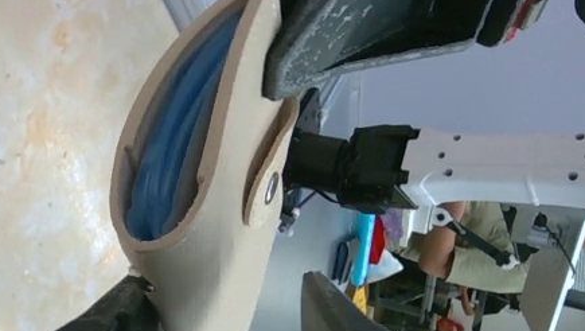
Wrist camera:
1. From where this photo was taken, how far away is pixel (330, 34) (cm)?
roughly 15.6 centimeters
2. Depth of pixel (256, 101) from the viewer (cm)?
roughly 14.5 centimeters
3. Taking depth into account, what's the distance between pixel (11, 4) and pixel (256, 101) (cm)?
roughly 17.4 centimeters
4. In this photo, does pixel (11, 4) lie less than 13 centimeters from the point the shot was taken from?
no
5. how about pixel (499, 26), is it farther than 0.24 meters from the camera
no
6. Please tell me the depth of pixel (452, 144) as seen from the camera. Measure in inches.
roughly 22.4 inches
